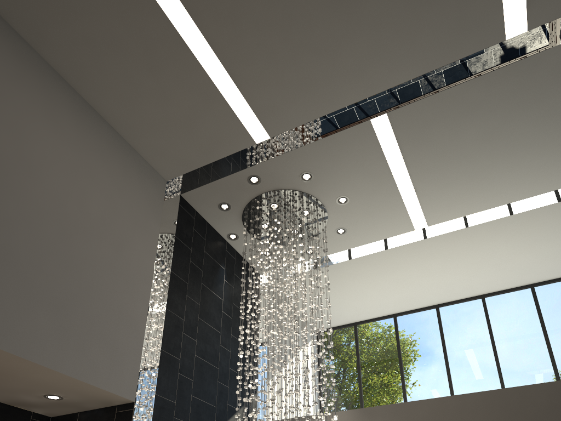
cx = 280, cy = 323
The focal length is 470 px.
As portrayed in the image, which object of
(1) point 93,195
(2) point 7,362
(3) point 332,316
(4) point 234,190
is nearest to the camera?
(2) point 7,362

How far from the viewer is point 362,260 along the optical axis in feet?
26.8

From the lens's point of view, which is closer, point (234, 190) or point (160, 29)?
point (160, 29)

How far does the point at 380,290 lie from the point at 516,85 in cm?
441

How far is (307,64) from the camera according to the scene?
4982 mm

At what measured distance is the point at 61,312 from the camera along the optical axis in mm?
4450

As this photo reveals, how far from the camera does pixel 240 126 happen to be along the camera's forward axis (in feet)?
18.6

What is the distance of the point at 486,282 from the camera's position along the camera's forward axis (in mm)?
8821

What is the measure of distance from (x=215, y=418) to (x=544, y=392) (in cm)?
424

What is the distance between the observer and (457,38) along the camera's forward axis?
4.73 m

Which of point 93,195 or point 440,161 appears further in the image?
point 440,161

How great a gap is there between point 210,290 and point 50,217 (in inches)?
106

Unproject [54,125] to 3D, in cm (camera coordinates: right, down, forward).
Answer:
(-232, -204, 486)

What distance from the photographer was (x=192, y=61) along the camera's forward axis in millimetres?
4942

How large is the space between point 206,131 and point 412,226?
3.47 meters

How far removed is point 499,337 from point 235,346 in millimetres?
4997

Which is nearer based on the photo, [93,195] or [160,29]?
[160,29]

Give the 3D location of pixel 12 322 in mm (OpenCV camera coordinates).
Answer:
(-2255, -12, 3980)

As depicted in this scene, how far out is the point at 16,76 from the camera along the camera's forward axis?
455 cm

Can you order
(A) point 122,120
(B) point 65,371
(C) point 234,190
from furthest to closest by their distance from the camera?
(C) point 234,190 > (A) point 122,120 > (B) point 65,371

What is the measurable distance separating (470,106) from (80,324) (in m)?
4.90

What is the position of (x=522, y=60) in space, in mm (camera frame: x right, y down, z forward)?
(2528, -2752, 4936)

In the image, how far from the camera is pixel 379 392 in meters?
9.39
